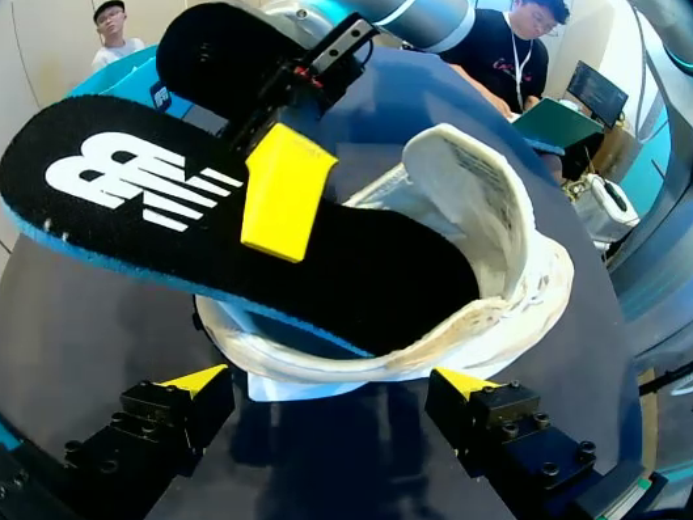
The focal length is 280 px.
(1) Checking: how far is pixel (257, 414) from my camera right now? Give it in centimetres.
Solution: 16.5 cm.
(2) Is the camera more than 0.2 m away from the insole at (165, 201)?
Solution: No.
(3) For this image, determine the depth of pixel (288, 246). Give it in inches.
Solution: 3.2 in.
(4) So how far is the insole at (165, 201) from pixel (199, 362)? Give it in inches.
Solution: 6.5 in.
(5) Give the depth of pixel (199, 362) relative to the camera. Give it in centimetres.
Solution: 18.1 cm.
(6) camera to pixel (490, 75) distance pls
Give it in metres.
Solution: 0.870 m.
